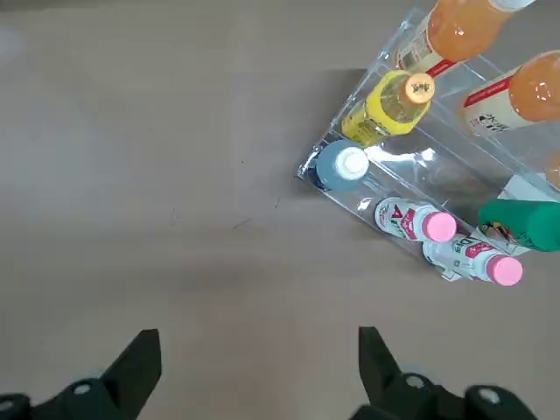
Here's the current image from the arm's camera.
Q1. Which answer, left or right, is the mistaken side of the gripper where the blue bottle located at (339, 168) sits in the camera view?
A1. left

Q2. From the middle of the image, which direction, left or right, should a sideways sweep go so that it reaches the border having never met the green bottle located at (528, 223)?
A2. left

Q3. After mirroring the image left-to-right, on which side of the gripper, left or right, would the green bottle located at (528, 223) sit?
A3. left

